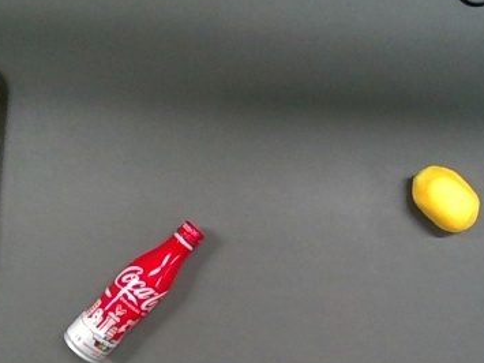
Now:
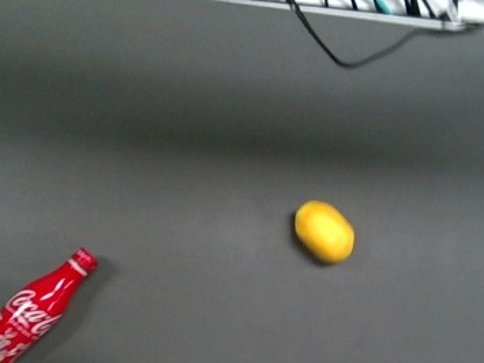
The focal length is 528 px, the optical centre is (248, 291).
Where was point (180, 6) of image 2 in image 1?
out of view
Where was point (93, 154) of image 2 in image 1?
[195, 120]
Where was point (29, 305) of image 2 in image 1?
[137, 281]
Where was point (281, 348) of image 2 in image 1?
[394, 324]
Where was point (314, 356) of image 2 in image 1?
[430, 333]
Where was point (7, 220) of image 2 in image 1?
[111, 192]
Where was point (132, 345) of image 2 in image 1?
[240, 320]
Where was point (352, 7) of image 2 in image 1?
out of view
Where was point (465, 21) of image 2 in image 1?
out of view
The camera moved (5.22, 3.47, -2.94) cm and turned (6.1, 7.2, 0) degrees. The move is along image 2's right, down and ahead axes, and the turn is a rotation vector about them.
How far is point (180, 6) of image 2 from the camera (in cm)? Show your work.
Same point in image 1: out of view, so can't triangulate
Depth by eye ≈ 66.4 cm
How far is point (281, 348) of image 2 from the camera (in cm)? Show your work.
Same point in image 1: (394, 324)
Lens distortion: small
Without the rotation = (394, 324) rotated by (-6.1, -7.2, 0) degrees = (326, 379)
Shift in x = 326 − 281 = 45 px
Pixels from centre = 326 − 248 = 78 px
Depth = (focal length × move right − pixels from centre × move ahead) ÷ shift = (528 × 5.22 − 78 × (-2.94)) ÷ 45 = (2756.16 − (-229.32)) ÷ 45 = 2985.48 ÷ 45 = 66.3 cm
